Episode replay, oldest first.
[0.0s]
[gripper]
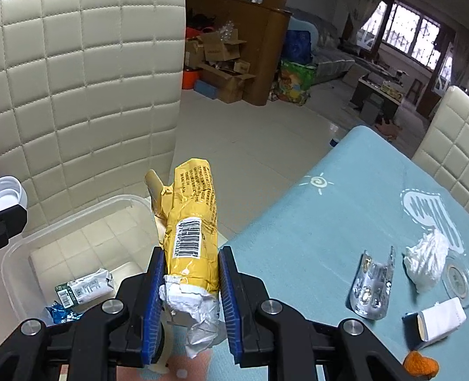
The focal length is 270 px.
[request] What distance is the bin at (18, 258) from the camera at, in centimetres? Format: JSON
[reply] {"estimate_cm": 30.0}
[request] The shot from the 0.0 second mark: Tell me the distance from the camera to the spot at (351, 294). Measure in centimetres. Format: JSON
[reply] {"estimate_cm": 21.5}
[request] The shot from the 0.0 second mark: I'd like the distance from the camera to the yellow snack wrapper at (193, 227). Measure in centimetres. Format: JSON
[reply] {"estimate_cm": 11.5}
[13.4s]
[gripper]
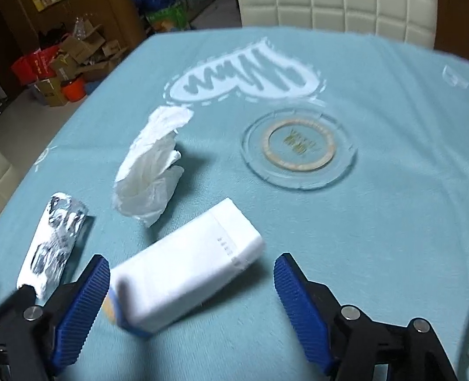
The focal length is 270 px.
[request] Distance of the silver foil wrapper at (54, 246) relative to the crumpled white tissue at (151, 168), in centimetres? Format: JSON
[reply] {"estimate_cm": 8.0}
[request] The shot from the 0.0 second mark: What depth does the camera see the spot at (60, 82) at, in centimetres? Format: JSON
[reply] {"estimate_cm": 31.9}
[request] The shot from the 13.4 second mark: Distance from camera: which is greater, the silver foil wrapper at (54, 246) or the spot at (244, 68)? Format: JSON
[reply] {"estimate": "spot at (244, 68)"}
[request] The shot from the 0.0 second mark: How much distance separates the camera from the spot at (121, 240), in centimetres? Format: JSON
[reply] {"estimate_cm": 53.6}
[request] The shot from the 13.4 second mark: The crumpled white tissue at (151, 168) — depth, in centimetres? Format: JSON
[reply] {"estimate_cm": 14.9}
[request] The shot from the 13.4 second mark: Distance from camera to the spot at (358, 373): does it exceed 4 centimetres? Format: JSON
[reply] {"estimate": true}
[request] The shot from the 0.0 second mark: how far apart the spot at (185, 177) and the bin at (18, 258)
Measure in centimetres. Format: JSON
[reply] {"estimate_cm": 35.4}
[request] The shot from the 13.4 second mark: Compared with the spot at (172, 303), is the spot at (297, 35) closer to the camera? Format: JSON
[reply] {"estimate": false}
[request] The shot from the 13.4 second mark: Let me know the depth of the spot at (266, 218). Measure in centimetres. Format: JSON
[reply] {"estimate_cm": 16.2}
